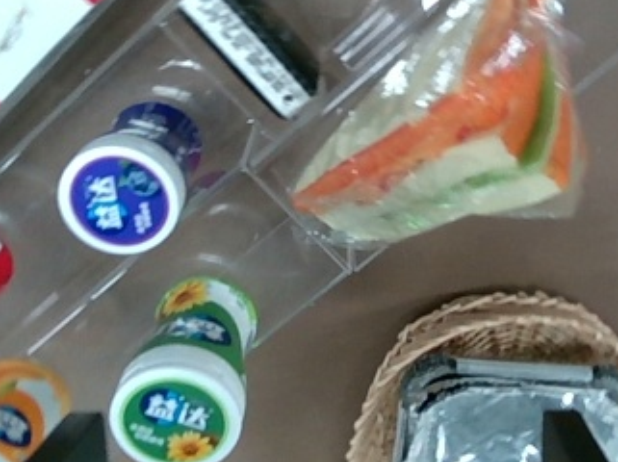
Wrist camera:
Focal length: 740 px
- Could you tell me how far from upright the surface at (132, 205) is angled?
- 89°
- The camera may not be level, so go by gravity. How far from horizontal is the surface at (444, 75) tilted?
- 83°
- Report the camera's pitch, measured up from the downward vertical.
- 25°
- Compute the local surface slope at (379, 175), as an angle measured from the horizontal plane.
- 43°
